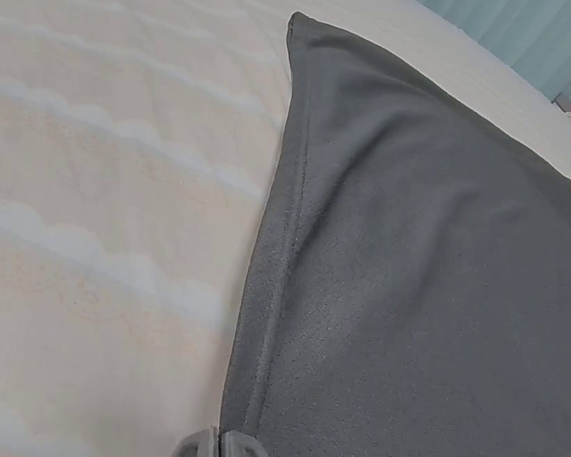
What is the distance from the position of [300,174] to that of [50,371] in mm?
165

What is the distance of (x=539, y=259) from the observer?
0.314m

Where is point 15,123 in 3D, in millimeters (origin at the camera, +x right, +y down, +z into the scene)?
(-138, -58, 153)

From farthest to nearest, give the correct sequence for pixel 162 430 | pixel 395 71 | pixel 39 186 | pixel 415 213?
pixel 395 71 → pixel 415 213 → pixel 39 186 → pixel 162 430

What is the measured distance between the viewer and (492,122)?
535 millimetres

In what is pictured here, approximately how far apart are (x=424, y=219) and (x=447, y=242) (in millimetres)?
23

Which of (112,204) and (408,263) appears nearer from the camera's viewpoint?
(112,204)

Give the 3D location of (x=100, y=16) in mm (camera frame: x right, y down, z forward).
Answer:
(-146, -181, 252)

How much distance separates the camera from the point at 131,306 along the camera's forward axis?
0.132 metres

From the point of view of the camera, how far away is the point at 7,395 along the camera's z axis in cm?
9.5

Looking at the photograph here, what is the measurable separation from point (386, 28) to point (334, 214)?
1.794 feet

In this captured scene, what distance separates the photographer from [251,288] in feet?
0.515

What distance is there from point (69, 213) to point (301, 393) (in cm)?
12.7

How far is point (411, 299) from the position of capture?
0.197 meters

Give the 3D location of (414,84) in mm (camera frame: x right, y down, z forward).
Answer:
(158, -172, 419)

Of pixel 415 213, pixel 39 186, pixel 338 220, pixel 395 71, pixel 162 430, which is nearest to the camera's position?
pixel 162 430

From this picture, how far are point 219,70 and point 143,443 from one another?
9.97 inches

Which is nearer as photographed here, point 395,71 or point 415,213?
point 415,213

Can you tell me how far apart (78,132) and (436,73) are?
0.554m

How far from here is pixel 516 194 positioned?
37.2 centimetres

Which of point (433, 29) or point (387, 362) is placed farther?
point (433, 29)

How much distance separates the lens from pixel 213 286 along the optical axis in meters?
0.155

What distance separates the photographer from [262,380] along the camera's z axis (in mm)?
133
